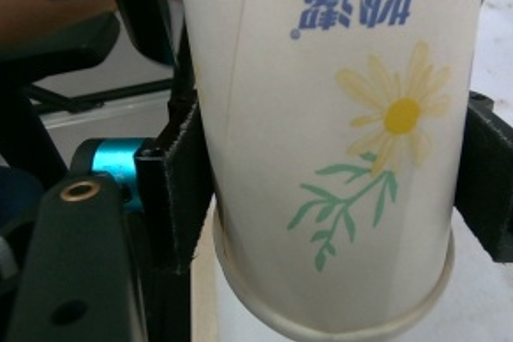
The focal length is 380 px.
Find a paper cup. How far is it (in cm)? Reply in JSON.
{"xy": [330, 9], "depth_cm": 6.3}
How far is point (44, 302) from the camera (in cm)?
5.0
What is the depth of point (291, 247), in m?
0.083
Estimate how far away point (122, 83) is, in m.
1.570
